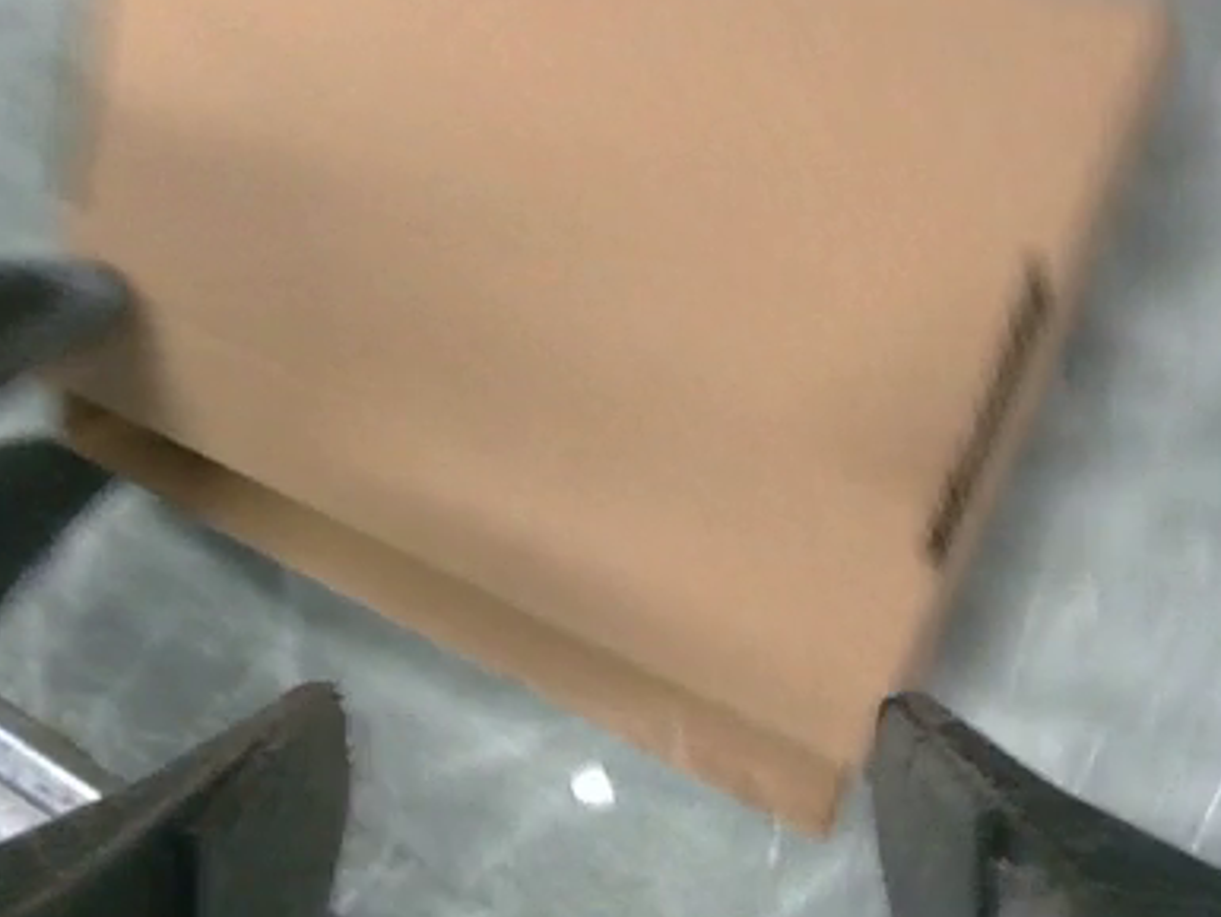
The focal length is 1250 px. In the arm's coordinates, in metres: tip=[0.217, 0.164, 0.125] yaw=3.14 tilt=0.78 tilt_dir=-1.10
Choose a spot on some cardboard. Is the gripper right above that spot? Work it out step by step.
Cardboard: at (594, 217)
Spot straight below the gripper: (821, 572)
Offset right in the image ≈ -0.040 m
Offset up in the image ≈ 0.060 m
Image right, in the arm's axes = (cos(yaw), sin(yaw)) = (cos(3.14), sin(3.14)) = (-1.000, 0.002)
Image up, in the arm's axes = (-sin(yaw), cos(yaw)) = (-0.002, -1.000)
Move = offset right * image right + offset up * image up = -0.040 * (-1.000, 0.002) + 0.060 * (-0.002, -1.000) = (0.040, -0.060) m
Goal = tip + move = (0.217, 0.164) + (0.040, -0.060) = (0.257, 0.104) m
Distance to move = sqrt(0.040^2 + (-0.060)^2) = 0.072 m
Lined up (within 0.02 m)? 0.072 >= 0.02, so no
